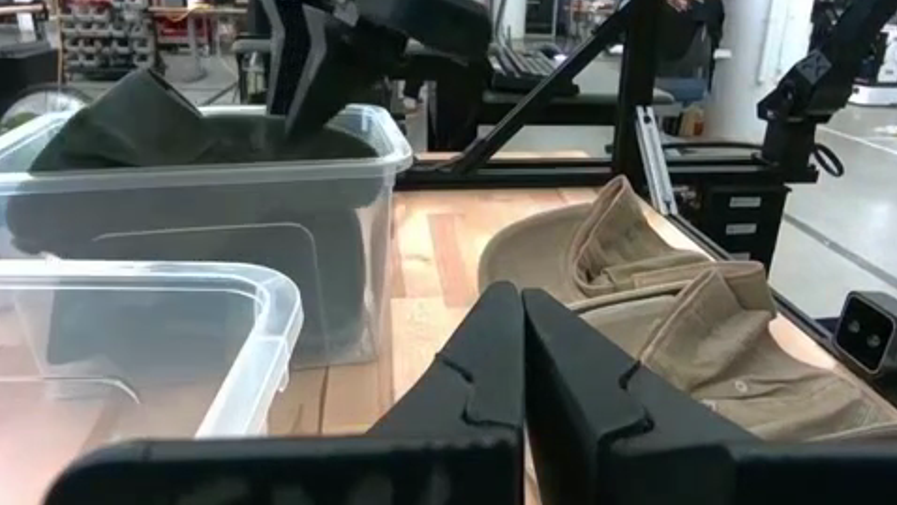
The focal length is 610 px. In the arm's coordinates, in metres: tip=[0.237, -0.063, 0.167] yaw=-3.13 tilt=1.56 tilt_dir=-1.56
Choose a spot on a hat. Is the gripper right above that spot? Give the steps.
Hat: at (128, 126)
Where the gripper would land: below the picture
Gap right in the picture ≈ -0.218 m
Gap up in the picture ≈ 0.261 m
Picture right, in the arm's axes = (cos(yaw), sin(yaw)) = (cos(-3.13), sin(-3.13)) = (-1.000, -0.012)
Picture up, in the arm's axes = (-sin(yaw), cos(yaw)) = (0.012, -1.000)
Move = gap right × picture right + gap up × picture up = -0.218 × (-1.000, -0.012) + 0.261 × (0.012, -1.000) = (0.221, -0.258) m
Goal = tip + move = (0.237, -0.063) + (0.221, -0.258) = (0.458, -0.321) m
Length of the move = √(0.221² + (-0.258)²) = 0.340 m
Lined up (within 0.02 m)? 0.340 ≥ 0.02, so no
